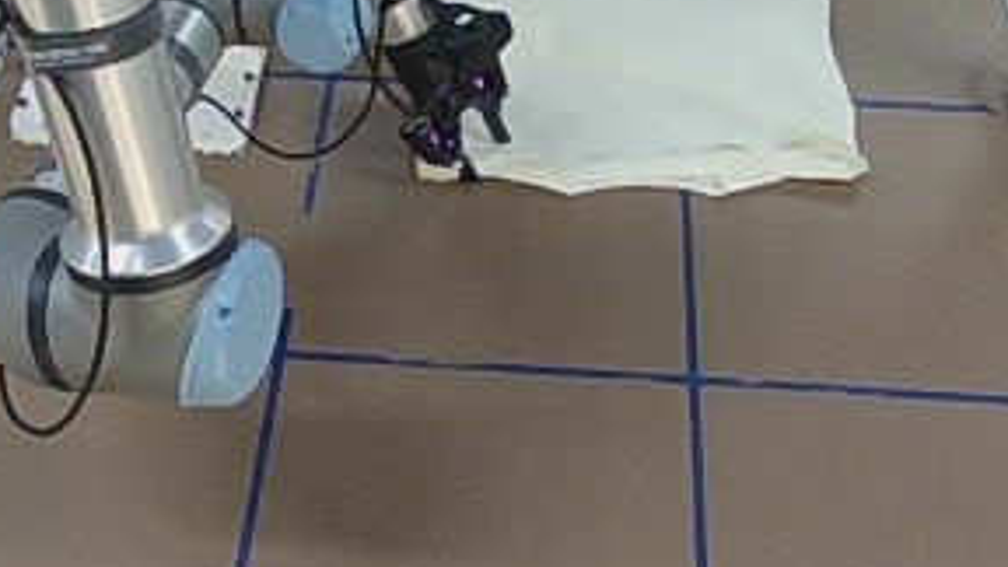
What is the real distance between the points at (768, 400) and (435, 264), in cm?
35.8
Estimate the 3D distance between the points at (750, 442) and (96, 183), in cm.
66.3
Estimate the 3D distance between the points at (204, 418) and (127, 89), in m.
0.49
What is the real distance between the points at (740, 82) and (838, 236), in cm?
23.4
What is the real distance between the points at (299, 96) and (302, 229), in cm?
20.1
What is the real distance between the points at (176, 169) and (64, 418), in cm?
47.1
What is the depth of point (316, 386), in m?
1.23
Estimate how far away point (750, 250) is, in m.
1.33
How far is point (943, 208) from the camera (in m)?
1.36
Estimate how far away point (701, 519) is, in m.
1.15
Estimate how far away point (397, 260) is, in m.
1.32
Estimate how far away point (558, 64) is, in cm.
147.8
